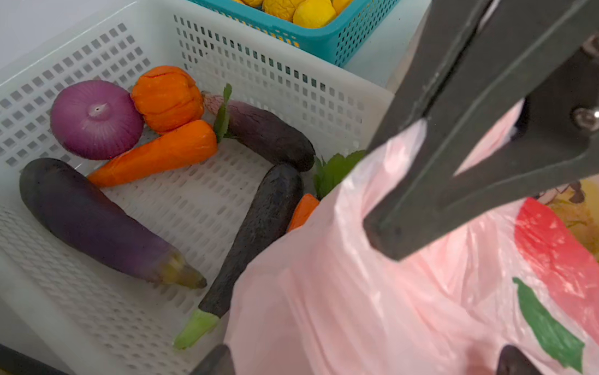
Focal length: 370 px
Input: Figure out the depth difference between pixel (306, 15) and the closer pixel (457, 205)
(Unit: centimeters)
Output: About 38.1 centimeters.
Input: How far away does pixel (334, 29) sit from the point where this was shot? (Unit: centimeters)
Output: About 36.0 centimeters.
Input: Tell me how far into the scene pixel (84, 190) sits, measured from the camera. (Unit: centimeters)
Output: About 37.9 centimeters.
Input: How far off is pixel (306, 15) from pixel (529, 84)? (Unit: centimeters)
Output: About 43.7 centimeters.
Input: Estimate how far from the lens pixel (19, 54) is. (Unit: centimeters)
Output: About 41.4 centimeters.
Input: Checking: how far is pixel (409, 111) from my camera right now? (Unit: centimeters)
Output: About 7.3 centimeters.
Input: please estimate depth for pixel (529, 84)
(Unit: centimeters)
Output: About 6.5 centimeters.
Input: What is the distance between pixel (457, 205) and pixel (334, 29), measured point to point? (Unit: centimeters)
Output: About 32.0 centimeters.
